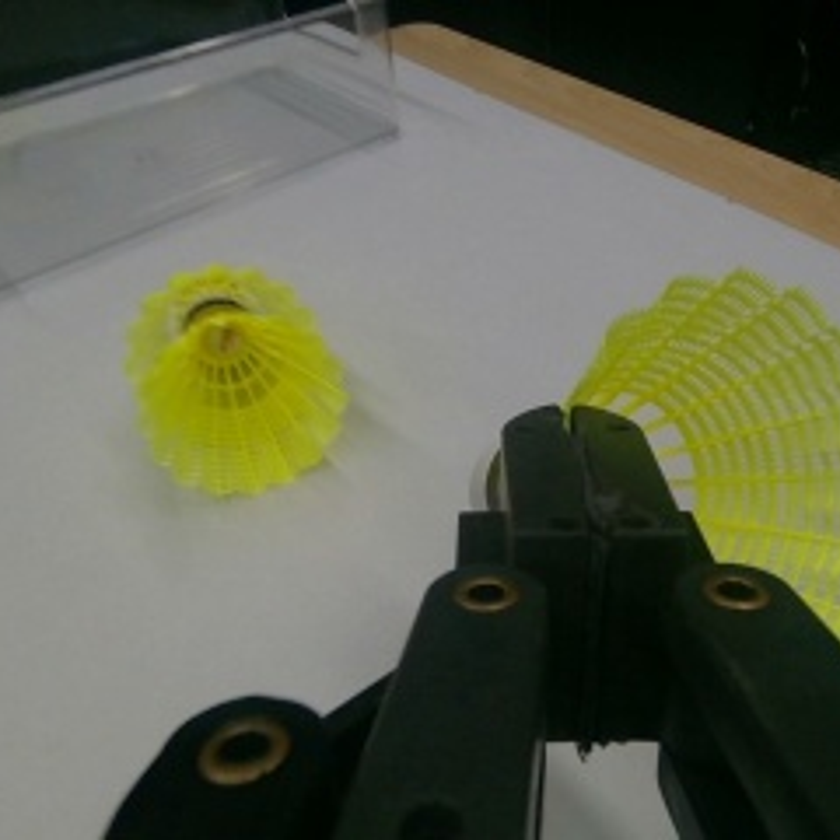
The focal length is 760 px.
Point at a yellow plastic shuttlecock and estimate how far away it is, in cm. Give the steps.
Position in the image: (232, 365)
Opposite edges: (207, 271), (265, 487)
Size in the image = sqrt((265 - 207)^2 + (487 - 271)^2) = 224 px
True size: about 7.6 cm
Depth = focal length * true size / size in the image = 760 * 7.6 / 224 = 25.8 cm
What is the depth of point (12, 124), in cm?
30.8
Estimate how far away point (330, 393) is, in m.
0.270
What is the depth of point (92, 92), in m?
0.323
